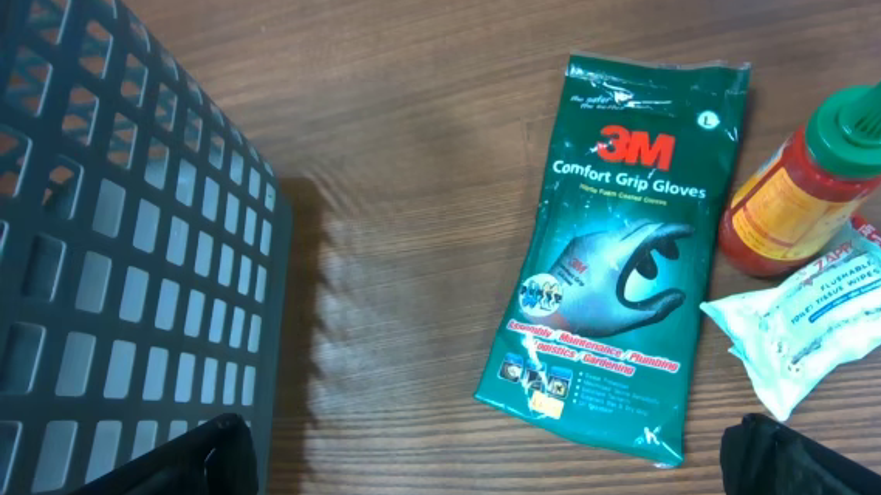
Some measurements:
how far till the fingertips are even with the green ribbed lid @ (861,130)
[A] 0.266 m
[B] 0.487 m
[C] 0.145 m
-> C
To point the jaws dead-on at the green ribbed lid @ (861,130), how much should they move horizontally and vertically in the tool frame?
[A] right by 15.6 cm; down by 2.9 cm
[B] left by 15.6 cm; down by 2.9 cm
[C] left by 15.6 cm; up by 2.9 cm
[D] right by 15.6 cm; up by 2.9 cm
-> D
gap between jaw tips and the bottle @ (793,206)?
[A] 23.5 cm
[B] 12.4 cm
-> A
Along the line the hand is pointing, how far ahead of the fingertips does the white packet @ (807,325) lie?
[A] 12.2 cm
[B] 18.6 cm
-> B
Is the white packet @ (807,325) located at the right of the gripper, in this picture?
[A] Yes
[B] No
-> A
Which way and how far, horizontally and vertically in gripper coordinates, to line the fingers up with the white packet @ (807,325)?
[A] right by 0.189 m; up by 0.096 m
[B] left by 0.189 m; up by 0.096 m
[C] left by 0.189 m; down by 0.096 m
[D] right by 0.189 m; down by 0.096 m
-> D
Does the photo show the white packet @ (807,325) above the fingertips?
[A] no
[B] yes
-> B
